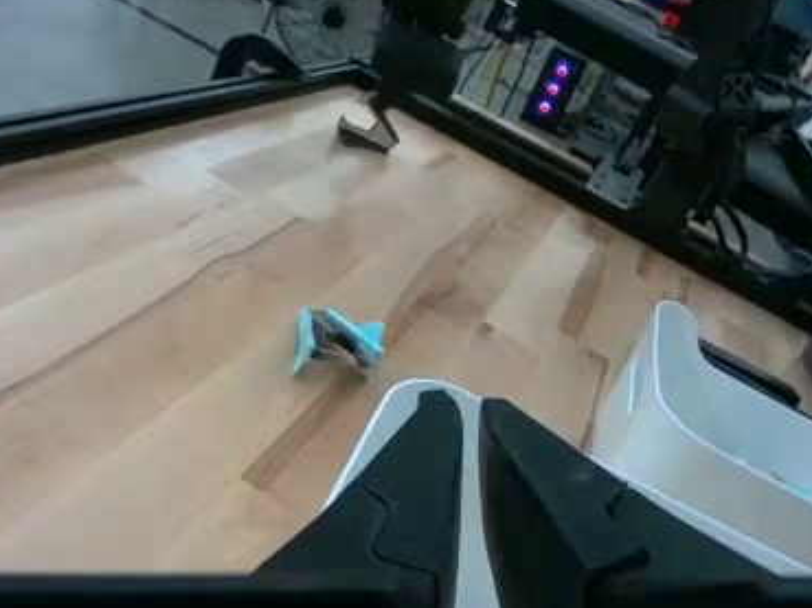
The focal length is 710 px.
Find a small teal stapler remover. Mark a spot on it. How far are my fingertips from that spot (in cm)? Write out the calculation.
Where the fingertips would meet: at (471, 428), depth ≈ 11.0 cm
Small teal stapler remover: at (334, 339), depth ≈ 37.2 cm
Forward = object depth - fingertip depth = 37.2 - 11.0 = 26.2 cm
Right of the fingertips ≈ -4.7 cm
Down from the fingertips ≈ -0.1 cm
Straight-line distance = √(forward² + right² + down²) = √(26.2² + (-4.7)² + (-0.1)²) = 26.6 cm
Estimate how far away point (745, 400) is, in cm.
43.5
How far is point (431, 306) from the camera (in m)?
0.443
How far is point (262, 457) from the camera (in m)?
0.295
